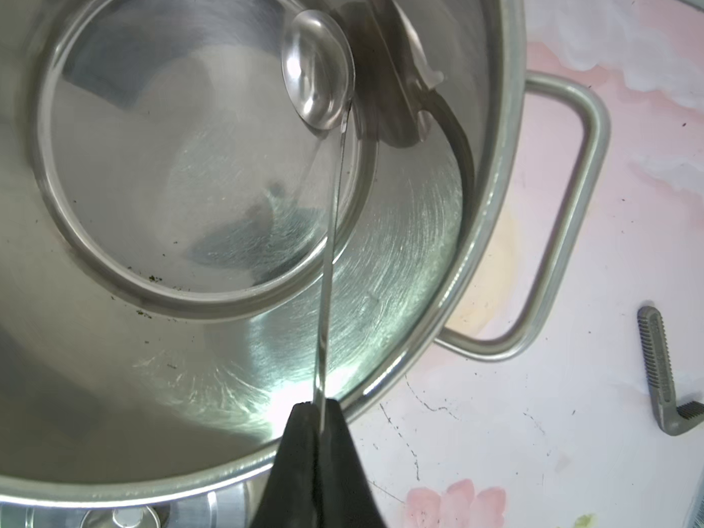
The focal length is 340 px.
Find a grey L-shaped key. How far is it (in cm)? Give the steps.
Position in the image: (660, 364)
Edges: (639, 331), (691, 428)
Size in the image = √((691 - 639)² + (428 - 331)²) = 110 px
Actual size ≈ 10.3 cm
Distance = focal length · actual size / size in the image = 340 · 10.3 / 110 = 31.8 cm
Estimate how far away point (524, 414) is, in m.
0.319
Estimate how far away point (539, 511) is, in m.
0.330
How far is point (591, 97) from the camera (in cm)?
11.4
